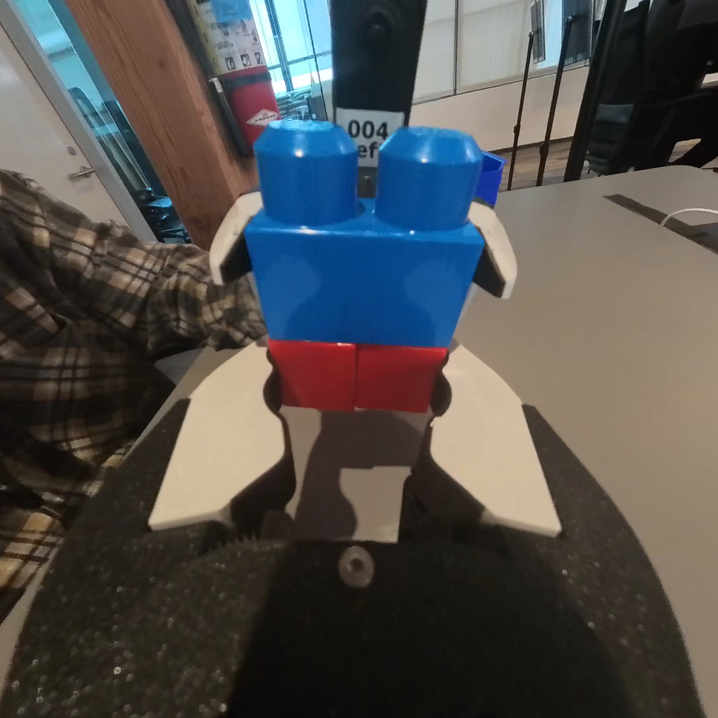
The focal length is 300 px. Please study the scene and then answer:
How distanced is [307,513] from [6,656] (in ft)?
0.57

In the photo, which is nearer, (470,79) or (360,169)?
(360,169)

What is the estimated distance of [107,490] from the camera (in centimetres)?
6.4

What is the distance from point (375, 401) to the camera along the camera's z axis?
0.403 feet

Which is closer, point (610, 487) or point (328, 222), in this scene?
point (328, 222)

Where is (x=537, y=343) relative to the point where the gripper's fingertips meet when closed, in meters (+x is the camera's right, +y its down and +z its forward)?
(0.163, -0.005, 0.131)

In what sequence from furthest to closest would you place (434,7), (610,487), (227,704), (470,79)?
(470,79) > (434,7) > (610,487) > (227,704)

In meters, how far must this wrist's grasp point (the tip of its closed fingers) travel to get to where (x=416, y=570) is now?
0.10

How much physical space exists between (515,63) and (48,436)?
5.60 metres

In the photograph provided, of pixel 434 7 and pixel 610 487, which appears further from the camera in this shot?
pixel 434 7

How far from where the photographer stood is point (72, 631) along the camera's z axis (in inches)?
1.77

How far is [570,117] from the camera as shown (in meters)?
3.88

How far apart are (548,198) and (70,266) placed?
69.6 centimetres

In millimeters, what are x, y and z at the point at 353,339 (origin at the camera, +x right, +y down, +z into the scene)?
(-2, -7, 103)

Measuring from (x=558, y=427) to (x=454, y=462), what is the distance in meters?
0.18

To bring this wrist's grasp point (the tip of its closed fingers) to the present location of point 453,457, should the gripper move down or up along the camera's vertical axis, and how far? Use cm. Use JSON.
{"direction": "down", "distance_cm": 3.3}

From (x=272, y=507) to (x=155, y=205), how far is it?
435.4 centimetres

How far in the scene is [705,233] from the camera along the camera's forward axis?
0.36m

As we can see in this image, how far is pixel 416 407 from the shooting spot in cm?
12.4

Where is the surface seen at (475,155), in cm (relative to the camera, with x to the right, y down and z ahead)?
(2.8, -4.9, 7.2)

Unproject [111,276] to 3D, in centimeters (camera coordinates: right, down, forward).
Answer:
(-26.0, -8.7, 31.7)

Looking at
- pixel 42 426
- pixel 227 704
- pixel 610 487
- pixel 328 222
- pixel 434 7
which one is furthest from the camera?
pixel 434 7

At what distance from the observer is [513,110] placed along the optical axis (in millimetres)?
4007

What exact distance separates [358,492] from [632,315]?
296 millimetres

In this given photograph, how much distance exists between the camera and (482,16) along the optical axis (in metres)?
3.52

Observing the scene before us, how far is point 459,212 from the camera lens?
0.259 feet

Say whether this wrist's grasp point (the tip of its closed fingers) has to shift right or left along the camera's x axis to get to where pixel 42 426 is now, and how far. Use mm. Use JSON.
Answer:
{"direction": "left", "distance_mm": 283}
